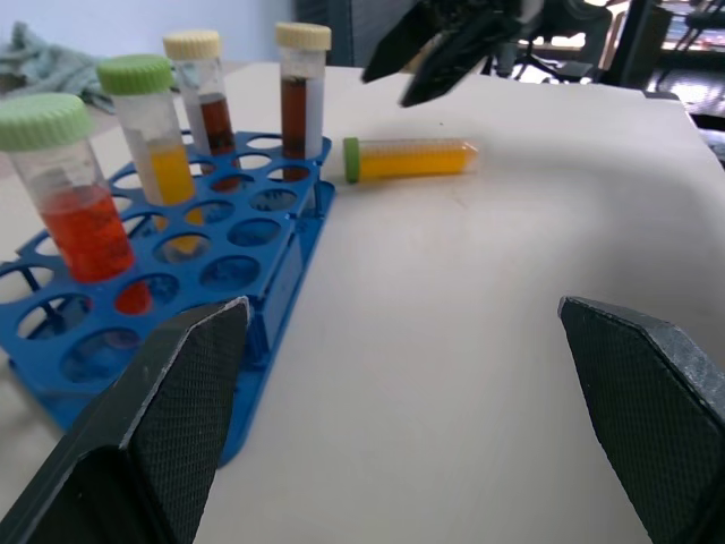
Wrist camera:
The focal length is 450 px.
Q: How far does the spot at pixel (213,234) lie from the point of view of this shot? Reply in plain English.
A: Measured from the camera, the spot at pixel (213,234) is 0.23 meters away.
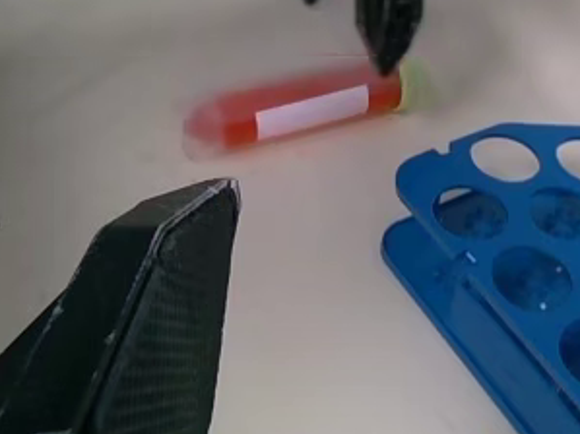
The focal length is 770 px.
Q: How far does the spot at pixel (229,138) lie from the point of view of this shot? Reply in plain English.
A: Measured from the camera, the spot at pixel (229,138) is 0.34 meters away.
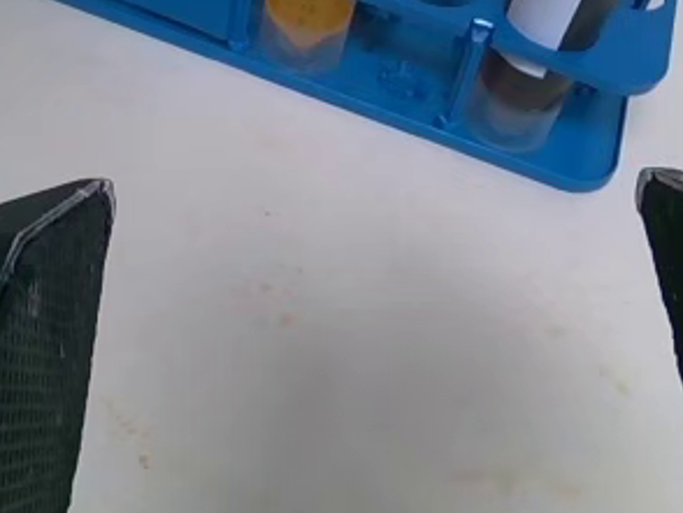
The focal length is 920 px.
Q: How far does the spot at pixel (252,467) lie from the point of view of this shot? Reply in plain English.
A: Measured from the camera, the spot at pixel (252,467) is 0.21 meters away.
